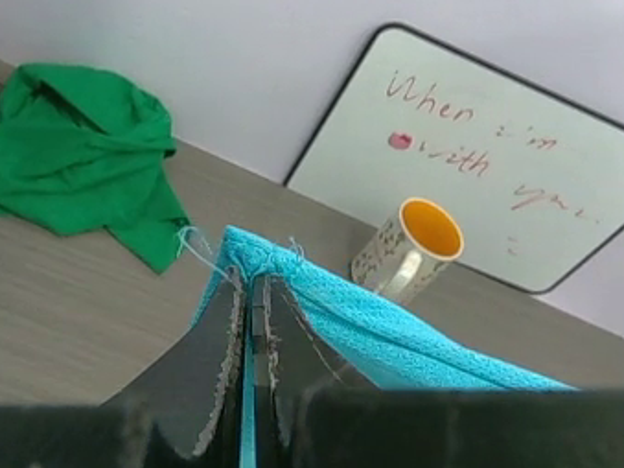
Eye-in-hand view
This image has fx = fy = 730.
how far is the surface at (413, 196) from the surface at (496, 124) in real life
~14.8 cm
What's the distance between the surface at (589, 78) and the surface at (122, 102)?
~51.7 cm
Checking: how far is the surface at (496, 124) from my camera right now?
~84.6 cm
Work out how far the surface at (413, 196) is from the camera's viewpoint.
~94.0 cm
Which is farther from the spot the photo was taken from, the surface at (122, 102) or the surface at (540, 304)?
The surface at (540, 304)
What's the range from the camera to the surface at (429, 190)?
~92.9 cm
Camera-to-surface at (589, 78) range?
~79.9 cm
